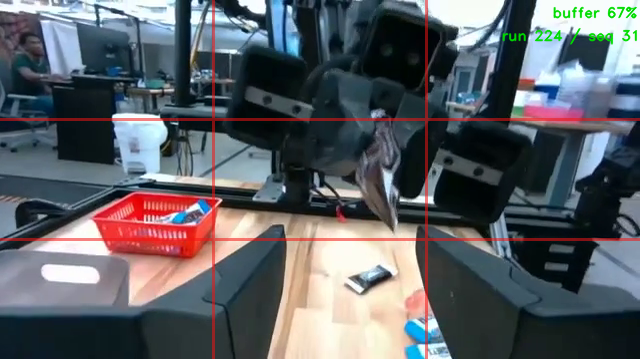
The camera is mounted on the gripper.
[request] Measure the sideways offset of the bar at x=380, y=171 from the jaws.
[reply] Right 1.3 centimeters.
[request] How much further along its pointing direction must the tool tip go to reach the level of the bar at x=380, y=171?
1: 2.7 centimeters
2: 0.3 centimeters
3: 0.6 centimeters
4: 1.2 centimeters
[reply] 1
